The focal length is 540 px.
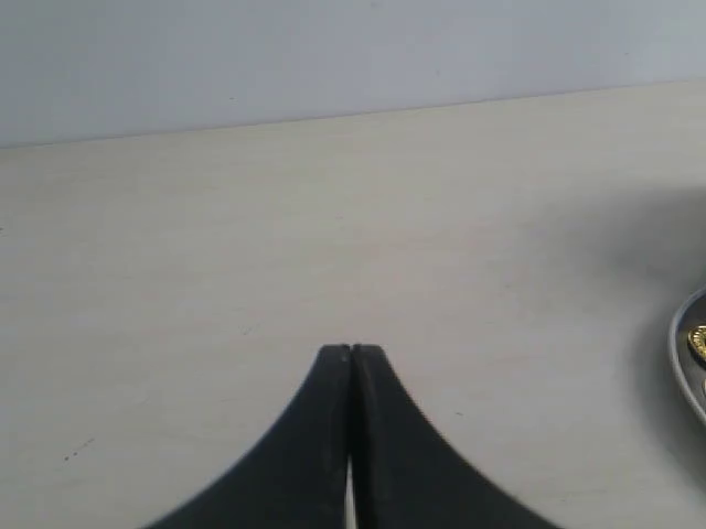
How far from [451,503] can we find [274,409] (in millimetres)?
271

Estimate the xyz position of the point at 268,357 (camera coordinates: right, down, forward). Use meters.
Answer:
(-0.053, 0.076, 0.351)

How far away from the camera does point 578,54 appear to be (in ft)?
2.24

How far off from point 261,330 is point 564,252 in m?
0.24

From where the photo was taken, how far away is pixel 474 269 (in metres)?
0.42

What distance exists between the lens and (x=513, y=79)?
68.8 cm

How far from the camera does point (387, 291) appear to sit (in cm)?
39.9

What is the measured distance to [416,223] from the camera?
47.2cm

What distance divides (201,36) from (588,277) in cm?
45.4

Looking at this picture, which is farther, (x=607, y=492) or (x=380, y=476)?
(x=607, y=492)

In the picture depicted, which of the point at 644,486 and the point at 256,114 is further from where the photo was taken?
the point at 256,114

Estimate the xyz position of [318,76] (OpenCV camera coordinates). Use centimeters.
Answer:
(-3.8, -19.2, 63.7)

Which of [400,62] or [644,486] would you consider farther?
[400,62]

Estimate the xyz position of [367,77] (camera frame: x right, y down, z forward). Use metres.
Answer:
(0.020, -0.194, 0.650)

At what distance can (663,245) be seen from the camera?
0.43 m

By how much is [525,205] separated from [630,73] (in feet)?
1.18

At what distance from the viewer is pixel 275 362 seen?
34.8 centimetres

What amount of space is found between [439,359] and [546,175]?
269 millimetres

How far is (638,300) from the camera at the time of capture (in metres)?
0.38

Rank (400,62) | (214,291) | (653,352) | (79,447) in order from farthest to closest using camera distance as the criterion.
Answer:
(400,62), (214,291), (653,352), (79,447)

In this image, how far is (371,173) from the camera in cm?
54.8

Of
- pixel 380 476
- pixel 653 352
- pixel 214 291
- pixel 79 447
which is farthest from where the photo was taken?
pixel 214 291

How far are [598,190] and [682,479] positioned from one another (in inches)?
11.50
